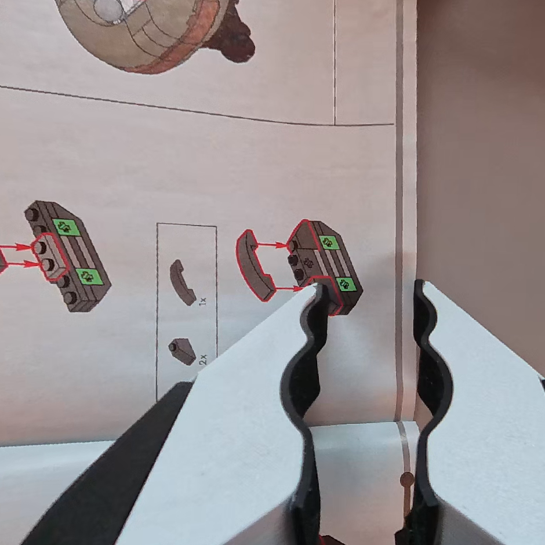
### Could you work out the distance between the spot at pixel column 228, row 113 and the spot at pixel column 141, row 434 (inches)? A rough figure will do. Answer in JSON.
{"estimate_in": 4}

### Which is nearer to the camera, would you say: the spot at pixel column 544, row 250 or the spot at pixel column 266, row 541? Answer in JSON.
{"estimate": "spot at pixel column 266, row 541"}

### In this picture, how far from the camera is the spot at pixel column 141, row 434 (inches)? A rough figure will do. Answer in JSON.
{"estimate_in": 3}

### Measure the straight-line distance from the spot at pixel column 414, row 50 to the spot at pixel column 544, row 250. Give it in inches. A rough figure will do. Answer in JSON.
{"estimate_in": 3}

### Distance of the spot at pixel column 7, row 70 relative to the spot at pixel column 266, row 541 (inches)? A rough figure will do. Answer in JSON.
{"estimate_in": 6}

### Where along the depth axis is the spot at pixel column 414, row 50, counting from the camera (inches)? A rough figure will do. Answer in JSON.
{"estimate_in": 7}

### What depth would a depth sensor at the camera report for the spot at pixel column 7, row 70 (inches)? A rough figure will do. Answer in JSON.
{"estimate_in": 6}

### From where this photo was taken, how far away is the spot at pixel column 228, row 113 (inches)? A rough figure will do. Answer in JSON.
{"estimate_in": 6}

